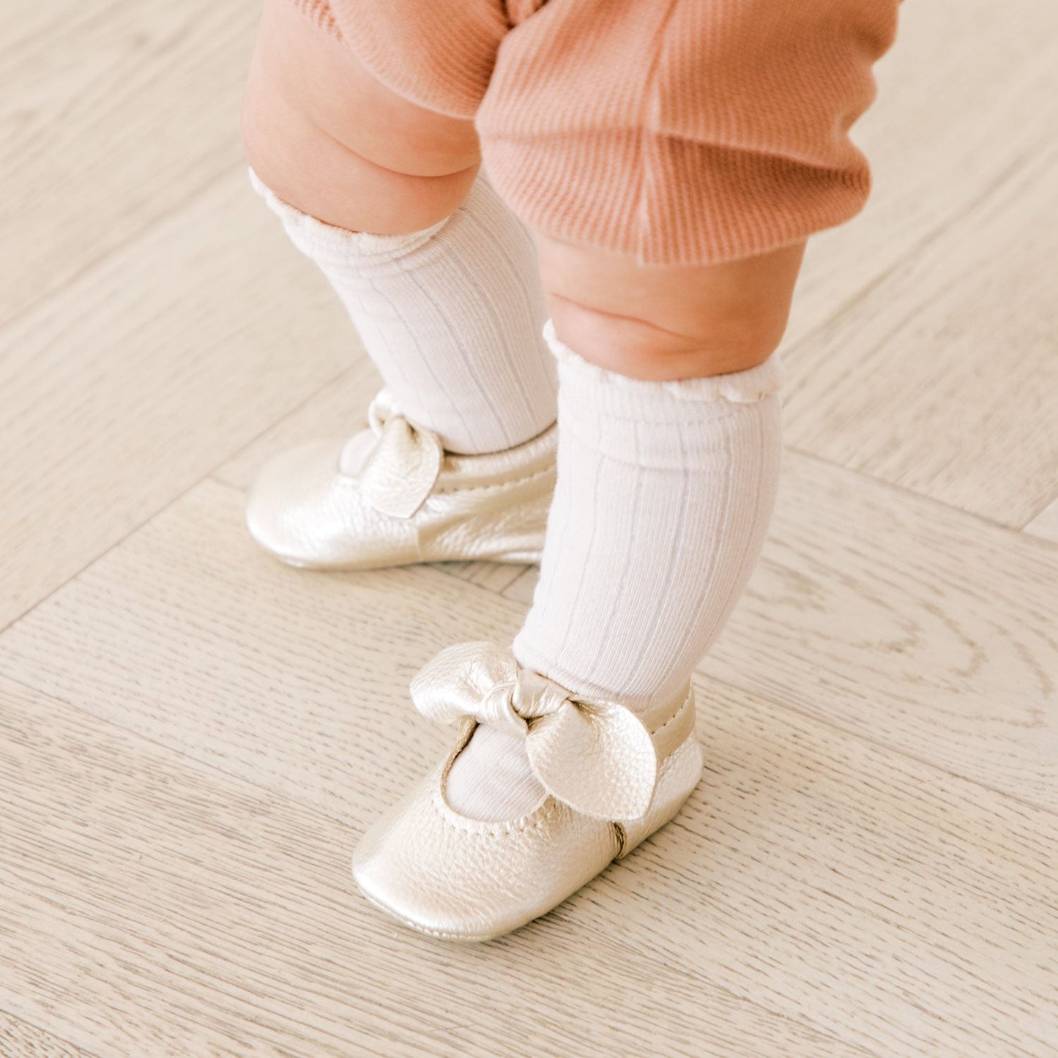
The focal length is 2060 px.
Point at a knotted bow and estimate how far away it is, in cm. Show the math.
Pixel: (549, 729)
Edge pixels: (430, 661), (653, 791)
Apparent span = √((653 − 430)² + (791 − 661)²) = 258 px
Real span ≈ 7.4 cm
Distance from the camera = focal length × real span / apparent span = 2060 × 7.4 / 258 = 59.1 cm
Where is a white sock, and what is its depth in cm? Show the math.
Pixel: (637, 547)
Edge pixels: (501, 818), (777, 352)
Apparent span = √((777 − 501)² + (818 − 352)²) = 542 px
Real span ≈ 15.0 cm
Distance from the camera = focal length × real span / apparent span = 2060 × 15.0 / 542 = 57.0 cm
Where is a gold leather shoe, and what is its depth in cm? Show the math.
Pixel: (553, 837)
Edge pixels: (368, 898), (692, 691)
Apparent span = √((692 − 368)² + (898 − 691)²) = 384 px
Real span ≈ 11.3 cm
Distance from the camera = focal length × real span / apparent span = 2060 × 11.3 / 384 = 60.6 cm
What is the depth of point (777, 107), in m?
0.48
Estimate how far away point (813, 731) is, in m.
0.67
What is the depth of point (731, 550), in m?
0.57
